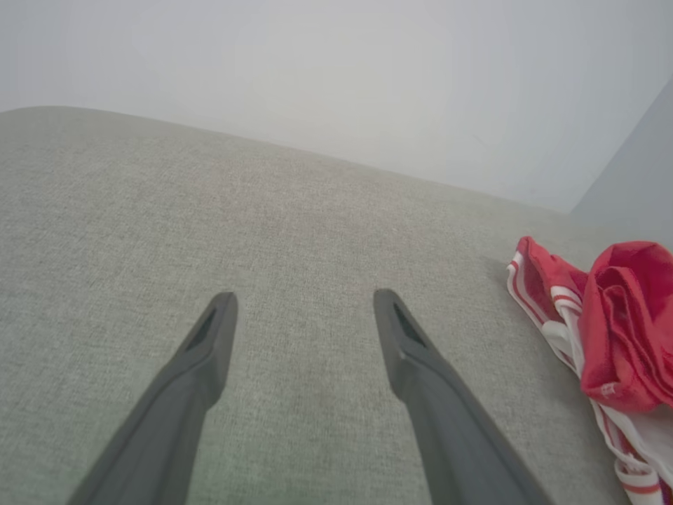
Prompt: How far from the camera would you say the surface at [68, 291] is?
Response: 17.8 centimetres.

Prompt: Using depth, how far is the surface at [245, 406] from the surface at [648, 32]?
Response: 75.2 centimetres.

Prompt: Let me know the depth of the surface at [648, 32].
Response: 51.5 centimetres.

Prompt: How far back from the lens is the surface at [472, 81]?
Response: 56.1 centimetres.

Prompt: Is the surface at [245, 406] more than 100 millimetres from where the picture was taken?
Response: Yes.

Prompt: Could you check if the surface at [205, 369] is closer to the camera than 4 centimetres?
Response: No.

